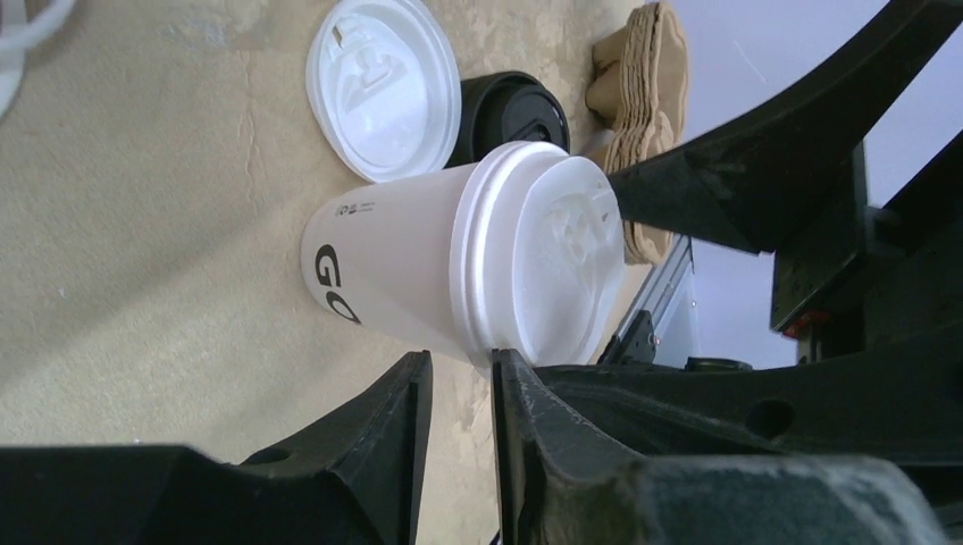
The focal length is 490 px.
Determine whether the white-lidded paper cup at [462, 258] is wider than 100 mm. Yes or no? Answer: No.
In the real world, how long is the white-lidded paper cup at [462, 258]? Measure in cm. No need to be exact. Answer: 14 cm.
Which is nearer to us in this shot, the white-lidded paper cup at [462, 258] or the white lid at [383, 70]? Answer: The white-lidded paper cup.
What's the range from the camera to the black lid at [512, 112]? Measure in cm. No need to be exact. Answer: 27 cm.
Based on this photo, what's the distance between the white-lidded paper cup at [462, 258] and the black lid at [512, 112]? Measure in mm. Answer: 158 mm.
